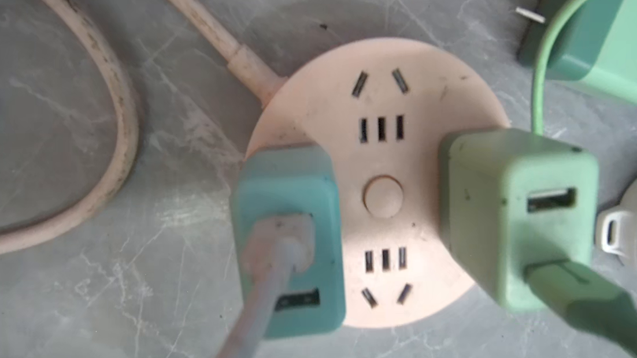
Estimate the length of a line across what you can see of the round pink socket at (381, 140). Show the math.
Physical size ≈ 9.7 cm
Opposite edges: (330, 51), (466, 290)
Apparent size = √((466 - 330)² + (290 - 51)²) = 275 px
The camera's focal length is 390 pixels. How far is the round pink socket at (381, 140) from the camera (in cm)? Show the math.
Distance = focal length · physical size / apparent size = 390 · 9.7 / 275 = 13.8 cm
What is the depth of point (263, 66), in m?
0.136
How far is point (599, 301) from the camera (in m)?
0.079
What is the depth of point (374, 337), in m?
0.188
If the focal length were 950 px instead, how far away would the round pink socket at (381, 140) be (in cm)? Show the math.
Distance = focal length · physical size / apparent size = 950 · 9.7 / 275 = 33.5 cm
